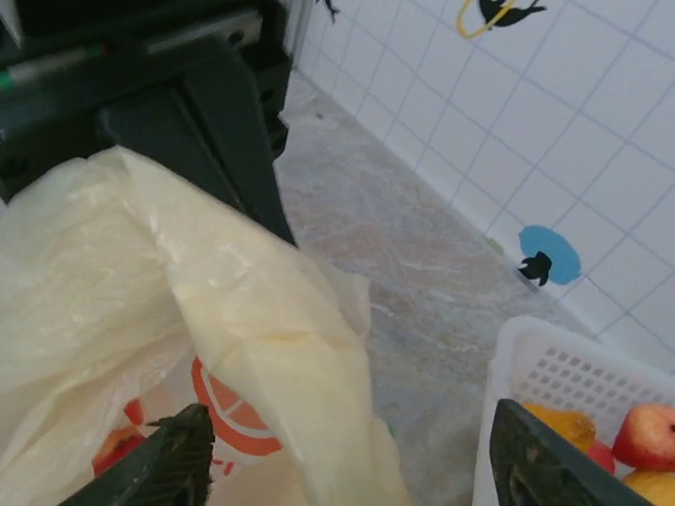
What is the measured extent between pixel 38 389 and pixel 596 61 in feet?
1.873

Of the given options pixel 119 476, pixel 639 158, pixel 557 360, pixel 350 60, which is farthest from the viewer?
pixel 350 60

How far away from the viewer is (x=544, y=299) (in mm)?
600

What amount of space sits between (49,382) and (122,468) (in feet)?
0.234

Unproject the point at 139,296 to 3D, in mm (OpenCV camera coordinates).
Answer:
(-49, 11, 118)

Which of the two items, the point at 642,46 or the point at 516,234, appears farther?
the point at 516,234

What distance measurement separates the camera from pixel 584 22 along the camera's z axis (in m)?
0.500

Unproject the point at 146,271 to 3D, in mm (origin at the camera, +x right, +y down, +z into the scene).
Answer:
(-48, 5, 119)

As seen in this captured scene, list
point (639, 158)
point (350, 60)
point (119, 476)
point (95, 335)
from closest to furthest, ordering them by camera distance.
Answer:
point (119, 476)
point (95, 335)
point (639, 158)
point (350, 60)

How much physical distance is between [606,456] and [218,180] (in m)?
0.406

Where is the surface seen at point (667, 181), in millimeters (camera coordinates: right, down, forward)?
(339, -73, 481)

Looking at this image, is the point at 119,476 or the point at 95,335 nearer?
the point at 119,476

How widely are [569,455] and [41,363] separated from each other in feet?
0.391

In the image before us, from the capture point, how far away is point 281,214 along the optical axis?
0.134 meters

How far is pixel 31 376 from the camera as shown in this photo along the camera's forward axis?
119 millimetres

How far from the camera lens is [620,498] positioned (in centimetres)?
5.8

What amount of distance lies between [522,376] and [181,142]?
14.44 inches

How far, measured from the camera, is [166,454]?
7.2 cm

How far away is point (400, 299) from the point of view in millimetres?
512

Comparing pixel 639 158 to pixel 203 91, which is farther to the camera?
pixel 639 158

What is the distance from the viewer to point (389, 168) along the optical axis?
0.690 m

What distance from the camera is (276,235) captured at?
13.0 centimetres

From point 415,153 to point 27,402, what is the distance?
2.173 ft
